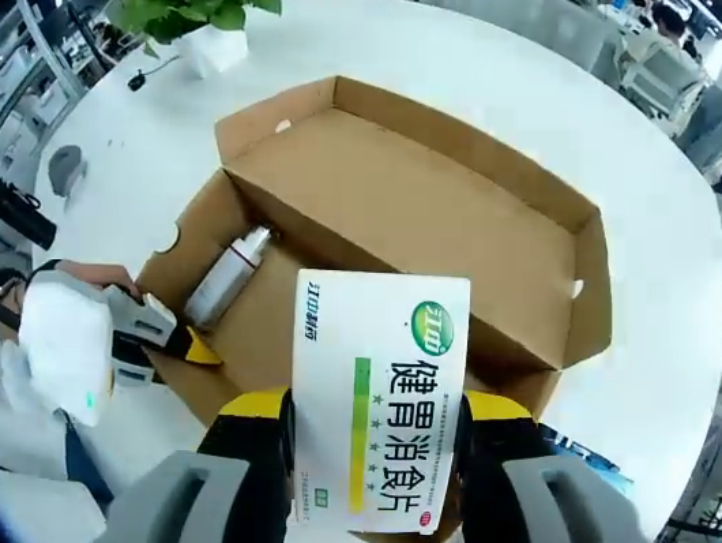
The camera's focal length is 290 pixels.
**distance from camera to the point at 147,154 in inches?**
From the viewpoint of this photo, the point at 147,154 is 14.5 inches away.

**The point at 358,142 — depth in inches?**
The distance from the camera to the point at 358,142 is 9.7 inches.

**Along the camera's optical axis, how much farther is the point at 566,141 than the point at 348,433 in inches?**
The depth gap between the point at 348,433 and the farther point at 566,141 is 8.8 inches.

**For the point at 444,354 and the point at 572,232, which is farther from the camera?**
Comparing the point at 444,354 with the point at 572,232, the object at greater depth is the point at 572,232.

